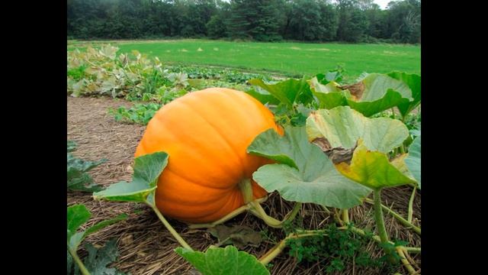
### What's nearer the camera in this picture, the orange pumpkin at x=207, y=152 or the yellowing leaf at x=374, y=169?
The yellowing leaf

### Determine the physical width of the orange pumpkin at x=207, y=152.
53 cm

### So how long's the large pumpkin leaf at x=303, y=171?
41 cm

